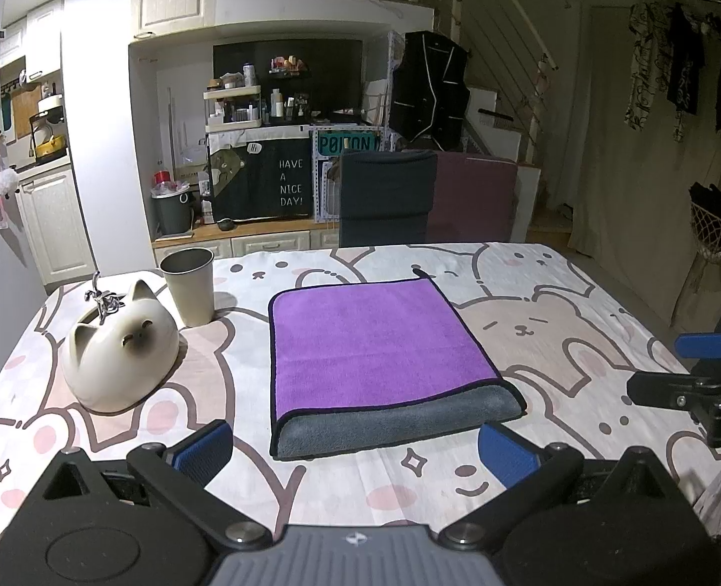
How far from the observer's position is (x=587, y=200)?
2.686 meters

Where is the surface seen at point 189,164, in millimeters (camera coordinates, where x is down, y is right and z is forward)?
(-909, -1157, 2275)

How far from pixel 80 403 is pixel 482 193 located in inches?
87.18

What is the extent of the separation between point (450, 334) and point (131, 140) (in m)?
2.037

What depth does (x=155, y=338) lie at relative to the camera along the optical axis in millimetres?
416

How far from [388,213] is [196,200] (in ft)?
4.560

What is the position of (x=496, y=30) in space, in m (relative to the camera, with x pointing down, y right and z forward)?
(-1.702, 0.856, 1.829)

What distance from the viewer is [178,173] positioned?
2255mm

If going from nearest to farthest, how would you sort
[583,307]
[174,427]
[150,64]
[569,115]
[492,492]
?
[492,492], [174,427], [583,307], [150,64], [569,115]

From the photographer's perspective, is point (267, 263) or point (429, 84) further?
point (429, 84)

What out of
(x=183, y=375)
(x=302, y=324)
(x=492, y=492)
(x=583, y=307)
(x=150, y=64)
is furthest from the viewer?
(x=150, y=64)

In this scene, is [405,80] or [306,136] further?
[306,136]

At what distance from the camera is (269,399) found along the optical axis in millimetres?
421

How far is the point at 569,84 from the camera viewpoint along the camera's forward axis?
7.819 ft

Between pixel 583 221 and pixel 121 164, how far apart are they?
3425 millimetres

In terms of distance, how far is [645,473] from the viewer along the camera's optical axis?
0.225 ft

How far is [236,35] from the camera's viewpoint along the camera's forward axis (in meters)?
1.791

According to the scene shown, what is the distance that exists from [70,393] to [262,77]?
2079 millimetres

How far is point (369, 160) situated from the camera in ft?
4.198

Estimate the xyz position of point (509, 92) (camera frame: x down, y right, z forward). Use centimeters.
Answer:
(-133.7, 96.3, 205.0)

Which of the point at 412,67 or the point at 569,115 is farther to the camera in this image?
the point at 569,115

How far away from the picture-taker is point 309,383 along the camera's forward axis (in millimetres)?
442

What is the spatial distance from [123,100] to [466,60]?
1.932 metres
